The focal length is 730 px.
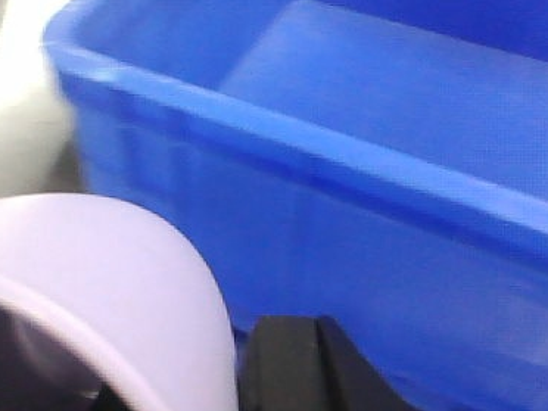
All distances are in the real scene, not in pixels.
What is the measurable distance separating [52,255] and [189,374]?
0.94 inches

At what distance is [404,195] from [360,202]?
0.061 feet

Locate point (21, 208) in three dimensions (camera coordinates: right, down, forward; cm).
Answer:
(-4.0, 0.0, 11.3)

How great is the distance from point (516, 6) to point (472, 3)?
0.101ft

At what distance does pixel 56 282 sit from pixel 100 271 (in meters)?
0.015

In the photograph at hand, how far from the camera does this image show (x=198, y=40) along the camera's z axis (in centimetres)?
47.3

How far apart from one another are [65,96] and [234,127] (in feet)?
0.269

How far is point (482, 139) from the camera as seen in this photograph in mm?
518

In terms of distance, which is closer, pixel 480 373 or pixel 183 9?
pixel 480 373

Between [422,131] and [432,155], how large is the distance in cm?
2.3

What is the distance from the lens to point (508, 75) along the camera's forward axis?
21.94 inches

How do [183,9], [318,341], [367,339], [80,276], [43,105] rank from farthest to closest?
[43,105] → [183,9] → [367,339] → [318,341] → [80,276]

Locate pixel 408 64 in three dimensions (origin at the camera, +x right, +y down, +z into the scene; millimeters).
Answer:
(103, -109, 563)

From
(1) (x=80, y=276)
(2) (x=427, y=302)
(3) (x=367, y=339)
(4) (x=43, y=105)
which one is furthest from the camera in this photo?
(4) (x=43, y=105)

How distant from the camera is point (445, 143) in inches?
20.27

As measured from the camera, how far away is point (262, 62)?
1.844 ft

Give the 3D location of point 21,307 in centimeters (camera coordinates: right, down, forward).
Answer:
(-2.7, 1.1, 7.8)

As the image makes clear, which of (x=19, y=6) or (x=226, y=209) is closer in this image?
(x=226, y=209)

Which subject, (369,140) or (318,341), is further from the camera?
(369,140)

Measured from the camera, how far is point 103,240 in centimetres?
11.3

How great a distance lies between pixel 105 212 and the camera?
0.415 ft

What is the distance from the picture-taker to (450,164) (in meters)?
0.502

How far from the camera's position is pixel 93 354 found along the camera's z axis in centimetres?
8.0
